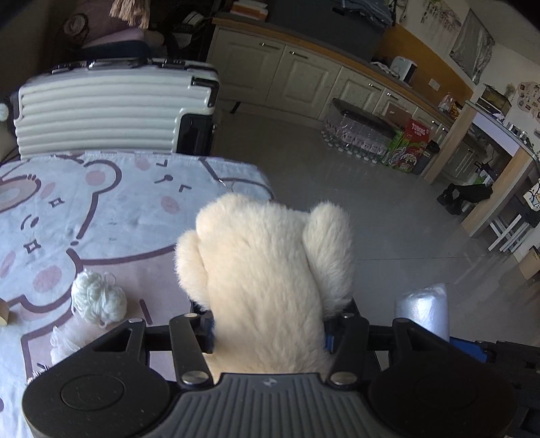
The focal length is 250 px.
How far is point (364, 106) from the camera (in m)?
1.325
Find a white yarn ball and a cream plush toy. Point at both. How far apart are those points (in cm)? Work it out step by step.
White yarn ball: pixel (100, 302), depth ≈ 21.8 cm
Cream plush toy: pixel (270, 268), depth ≈ 10.3 cm
Offset across the image ≈ 18.6 cm
Depth offset = 21.8 − 10.3 = 11.5 cm
Straight-line distance = √(offset across the image² + depth offset²) = √(18.6² + 11.5²) = 21.9 cm
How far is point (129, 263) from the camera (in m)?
0.302
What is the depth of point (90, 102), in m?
0.339
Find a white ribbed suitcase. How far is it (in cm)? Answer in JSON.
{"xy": [104, 104], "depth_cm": 35.4}
